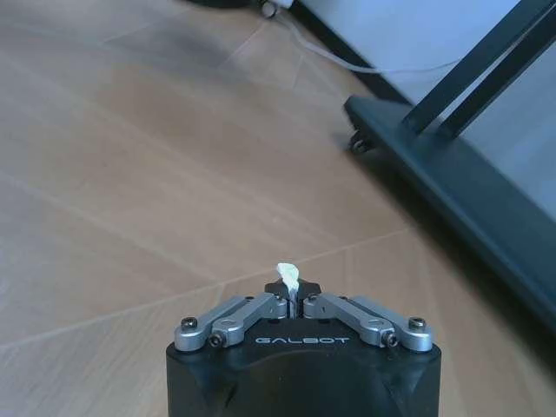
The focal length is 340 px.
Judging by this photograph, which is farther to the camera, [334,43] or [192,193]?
[334,43]

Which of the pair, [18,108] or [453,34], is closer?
[18,108]

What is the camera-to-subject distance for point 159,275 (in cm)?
28.9

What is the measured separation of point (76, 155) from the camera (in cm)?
33.6

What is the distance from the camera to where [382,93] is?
103.3 centimetres

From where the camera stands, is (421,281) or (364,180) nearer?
(421,281)

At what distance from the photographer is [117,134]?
0.385 meters

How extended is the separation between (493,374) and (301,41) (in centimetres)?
101.0

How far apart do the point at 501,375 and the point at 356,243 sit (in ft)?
0.787

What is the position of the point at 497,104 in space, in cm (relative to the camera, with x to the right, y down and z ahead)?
(55.3, -26.5, 82.9)

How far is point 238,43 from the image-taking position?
2.558ft

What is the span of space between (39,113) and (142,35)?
30.5 centimetres

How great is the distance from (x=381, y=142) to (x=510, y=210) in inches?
11.48

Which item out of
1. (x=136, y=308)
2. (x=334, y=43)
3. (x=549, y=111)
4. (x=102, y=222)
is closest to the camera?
(x=136, y=308)

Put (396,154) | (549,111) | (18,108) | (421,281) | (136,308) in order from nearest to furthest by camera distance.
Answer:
(136,308)
(18,108)
(421,281)
(396,154)
(549,111)

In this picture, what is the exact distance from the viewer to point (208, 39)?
2.338 feet

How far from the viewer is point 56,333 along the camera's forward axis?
225mm

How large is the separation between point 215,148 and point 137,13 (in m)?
0.377

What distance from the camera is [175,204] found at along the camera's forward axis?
1.160 ft

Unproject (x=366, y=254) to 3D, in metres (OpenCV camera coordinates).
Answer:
(0.123, 0.057, 0.454)

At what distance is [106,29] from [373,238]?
526 mm

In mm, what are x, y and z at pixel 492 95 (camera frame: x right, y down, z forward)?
(472, -250, 725)

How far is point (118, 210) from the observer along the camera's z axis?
0.315 m
